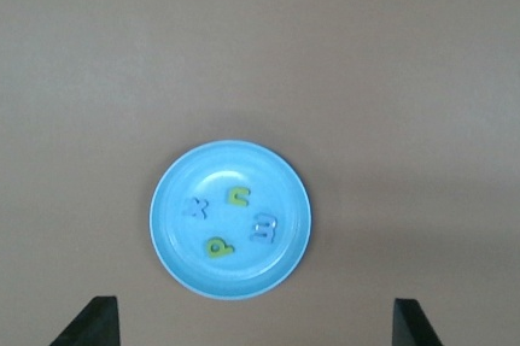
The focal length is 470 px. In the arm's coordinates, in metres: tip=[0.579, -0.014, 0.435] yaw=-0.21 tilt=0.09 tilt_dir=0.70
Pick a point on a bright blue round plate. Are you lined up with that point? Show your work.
Bright blue round plate: pixel (231, 206)
Spot straight below the gripper: (259, 191)
Offset right in the picture ≈ -0.037 m
Offset up in the picture ≈ -0.019 m
Picture right, in the arm's axes = (cos(yaw), sin(yaw)) = (cos(-0.21), sin(-0.21)) = (0.978, -0.208)
Picture up, in the arm's axes = (-sin(yaw), cos(yaw)) = (0.208, 0.978)
Move = offset right × picture right + offset up × picture up = -0.037 × (0.978, -0.208) + (-0.019) × (0.208, 0.978) = (-0.040, -0.011) m
Target = tip + move = (0.579, -0.014) + (-0.040, -0.011) = (0.539, -0.025) m
Distance to move = √((-0.040)² + (-0.011)²) = 0.041 m
Lined up (within 0.02 m)? 0.041 ≥ 0.02, so no
